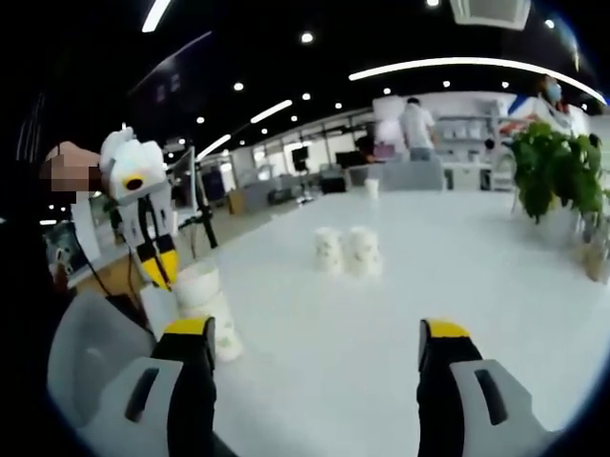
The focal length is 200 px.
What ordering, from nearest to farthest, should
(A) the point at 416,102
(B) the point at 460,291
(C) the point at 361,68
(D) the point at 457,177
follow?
1. (B) the point at 460,291
2. (A) the point at 416,102
3. (D) the point at 457,177
4. (C) the point at 361,68

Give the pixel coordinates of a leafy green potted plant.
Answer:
[555,181]

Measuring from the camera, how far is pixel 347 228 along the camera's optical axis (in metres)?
0.64

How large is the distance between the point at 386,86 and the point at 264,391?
17.740ft

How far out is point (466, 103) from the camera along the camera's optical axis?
2.99 m

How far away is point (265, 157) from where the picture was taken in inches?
233.06

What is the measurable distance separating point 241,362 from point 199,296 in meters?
0.11

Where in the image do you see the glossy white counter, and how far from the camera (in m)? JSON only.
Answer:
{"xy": [381, 324], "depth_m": 0.247}

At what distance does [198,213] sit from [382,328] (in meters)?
0.66

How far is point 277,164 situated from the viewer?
6028 millimetres

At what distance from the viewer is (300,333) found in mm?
262

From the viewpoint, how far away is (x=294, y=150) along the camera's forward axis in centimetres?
472.0

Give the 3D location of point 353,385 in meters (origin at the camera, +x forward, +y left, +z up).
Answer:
(0.168, -0.041, -0.164)

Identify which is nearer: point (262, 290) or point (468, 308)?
point (468, 308)

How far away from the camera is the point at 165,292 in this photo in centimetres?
42.7

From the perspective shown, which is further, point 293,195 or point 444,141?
point 293,195

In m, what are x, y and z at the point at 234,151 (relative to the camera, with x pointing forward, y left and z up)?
(5.717, 2.534, 2.544)

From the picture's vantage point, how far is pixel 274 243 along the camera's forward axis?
2.091 feet

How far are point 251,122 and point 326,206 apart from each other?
15.885ft
